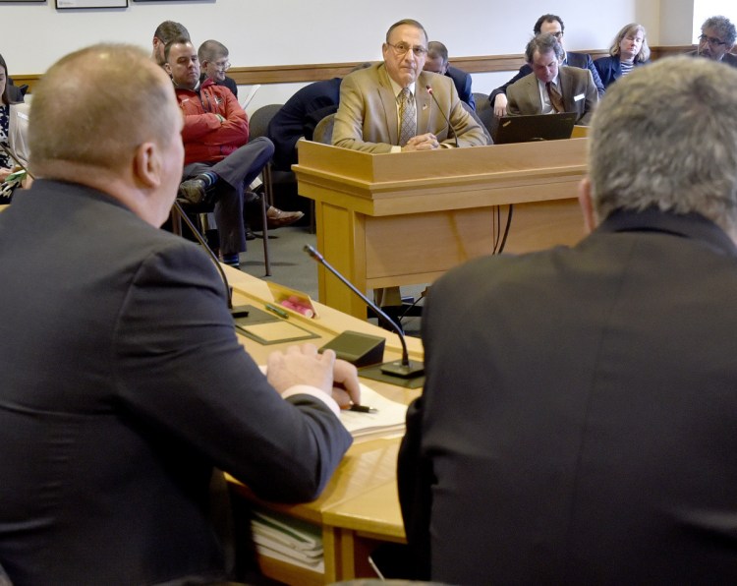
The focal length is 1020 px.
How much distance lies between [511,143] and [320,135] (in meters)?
1.78

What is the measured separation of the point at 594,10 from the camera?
29.2ft

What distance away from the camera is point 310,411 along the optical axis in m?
1.52

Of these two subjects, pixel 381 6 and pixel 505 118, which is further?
pixel 381 6

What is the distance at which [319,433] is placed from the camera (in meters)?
1.47

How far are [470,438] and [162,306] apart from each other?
459 millimetres

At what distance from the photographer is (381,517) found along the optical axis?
1396 mm

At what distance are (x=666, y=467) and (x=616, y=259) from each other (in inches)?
8.7

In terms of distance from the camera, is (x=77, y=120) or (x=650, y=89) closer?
(x=650, y=89)

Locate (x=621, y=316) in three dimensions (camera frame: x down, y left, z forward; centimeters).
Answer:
(2, -25, 100)

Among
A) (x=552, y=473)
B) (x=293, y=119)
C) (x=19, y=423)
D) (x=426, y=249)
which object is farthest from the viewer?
(x=293, y=119)

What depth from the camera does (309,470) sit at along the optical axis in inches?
55.7

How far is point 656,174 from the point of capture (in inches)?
42.2

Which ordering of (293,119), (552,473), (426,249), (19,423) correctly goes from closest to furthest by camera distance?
(552,473) < (19,423) < (426,249) < (293,119)

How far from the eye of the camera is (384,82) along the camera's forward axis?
462 cm

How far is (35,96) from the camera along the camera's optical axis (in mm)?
1455

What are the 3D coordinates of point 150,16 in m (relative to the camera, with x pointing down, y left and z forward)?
(-1.95, 1.53, 7.20)

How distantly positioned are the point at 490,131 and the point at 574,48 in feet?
6.10

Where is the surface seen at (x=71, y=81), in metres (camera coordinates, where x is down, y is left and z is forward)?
(-0.30, 0.42, 1.44)

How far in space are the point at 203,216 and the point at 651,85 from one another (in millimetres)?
5178

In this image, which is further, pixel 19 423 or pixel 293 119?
pixel 293 119

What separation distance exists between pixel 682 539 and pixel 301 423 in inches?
23.8

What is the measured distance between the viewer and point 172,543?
1.39 m
